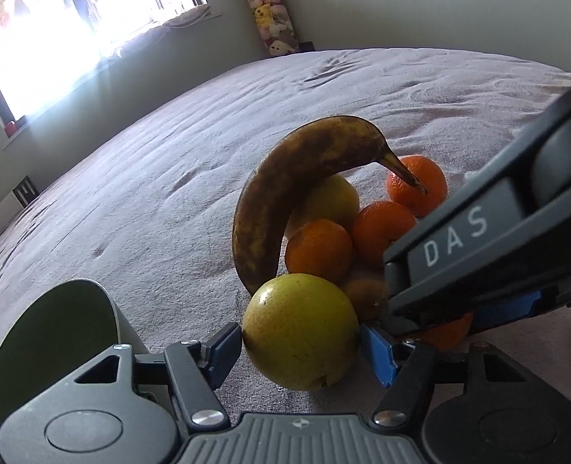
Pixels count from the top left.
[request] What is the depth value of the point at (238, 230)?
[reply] 0.212 m
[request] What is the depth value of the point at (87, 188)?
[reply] 0.743 m
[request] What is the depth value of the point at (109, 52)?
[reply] 1.635 m
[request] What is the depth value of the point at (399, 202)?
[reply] 0.222 m
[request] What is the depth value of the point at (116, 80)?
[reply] 1.758 m
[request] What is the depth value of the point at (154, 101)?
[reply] 1.957 m
